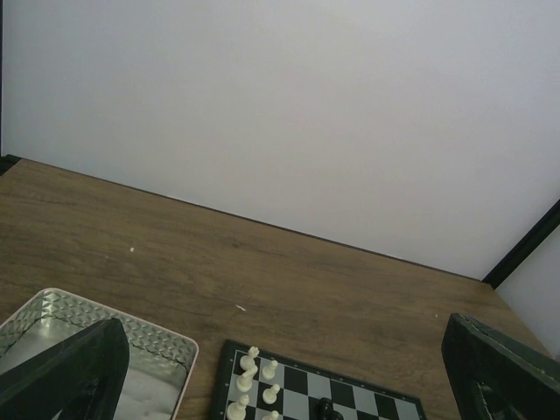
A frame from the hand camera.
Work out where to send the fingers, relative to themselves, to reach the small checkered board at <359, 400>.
Right 9.5 cm, then down 32.2 cm, then forward 21.8 cm
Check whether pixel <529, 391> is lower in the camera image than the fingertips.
Yes
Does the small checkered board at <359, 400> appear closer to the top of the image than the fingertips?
No
